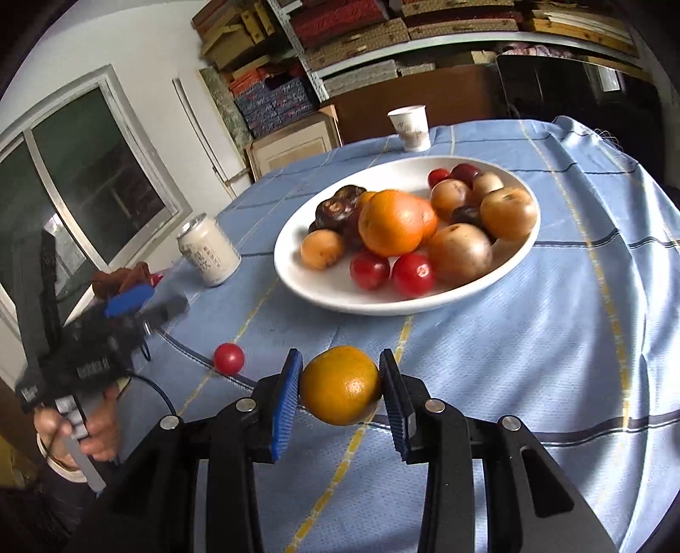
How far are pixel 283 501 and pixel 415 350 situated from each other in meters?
0.129

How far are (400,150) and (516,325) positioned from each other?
44.2 centimetres

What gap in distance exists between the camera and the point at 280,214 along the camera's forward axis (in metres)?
0.430

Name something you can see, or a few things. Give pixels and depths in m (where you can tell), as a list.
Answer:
- blue tablecloth (552,340): 0.124 m
- drink can (208,250): 0.301 m
- small orange (340,385): 0.098 m
- stray cherry tomato (228,358): 0.194 m
- white plate (340,297)

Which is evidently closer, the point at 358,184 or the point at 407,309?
the point at 407,309

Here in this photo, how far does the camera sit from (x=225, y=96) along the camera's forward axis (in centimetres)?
125.0

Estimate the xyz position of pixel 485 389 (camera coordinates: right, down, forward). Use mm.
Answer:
(82, 57, 126)

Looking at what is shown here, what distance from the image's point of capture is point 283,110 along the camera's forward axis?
4.271 feet

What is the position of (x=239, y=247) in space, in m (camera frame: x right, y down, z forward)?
(-0.167, -0.069, 0.398)

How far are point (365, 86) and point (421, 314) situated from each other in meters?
1.316

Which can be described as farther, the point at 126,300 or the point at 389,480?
the point at 126,300

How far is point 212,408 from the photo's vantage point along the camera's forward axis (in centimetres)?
18.6

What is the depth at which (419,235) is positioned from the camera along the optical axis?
0.164 m

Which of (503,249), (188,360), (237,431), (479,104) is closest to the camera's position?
(237,431)

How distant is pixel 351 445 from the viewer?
0.133 m

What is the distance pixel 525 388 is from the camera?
0.115 metres

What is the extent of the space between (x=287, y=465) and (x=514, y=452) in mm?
132

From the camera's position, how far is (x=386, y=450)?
0.124 meters
